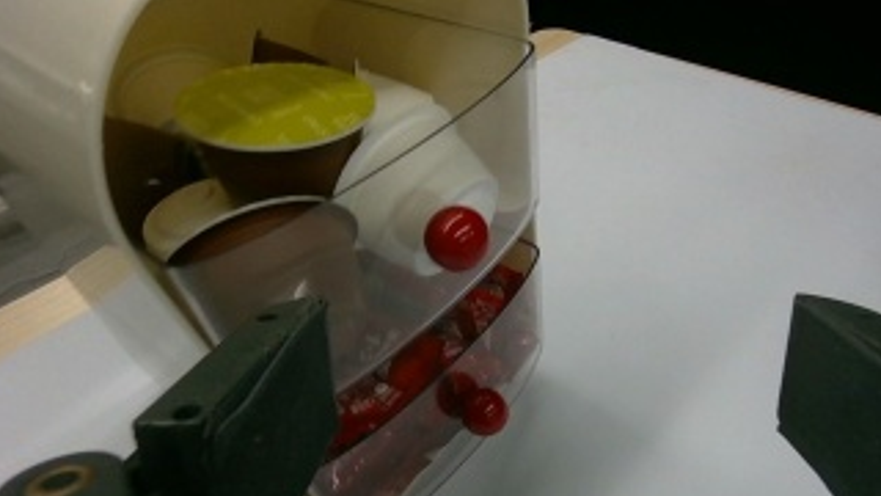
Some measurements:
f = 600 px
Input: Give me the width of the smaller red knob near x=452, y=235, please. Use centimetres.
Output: 1.7 centimetres.
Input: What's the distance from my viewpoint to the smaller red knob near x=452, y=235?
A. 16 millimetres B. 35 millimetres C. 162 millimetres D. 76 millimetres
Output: C. 162 millimetres
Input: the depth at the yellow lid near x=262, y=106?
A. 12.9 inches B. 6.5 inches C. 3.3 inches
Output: B. 6.5 inches
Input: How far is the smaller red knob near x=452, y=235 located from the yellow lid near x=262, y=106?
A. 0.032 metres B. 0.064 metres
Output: B. 0.064 metres
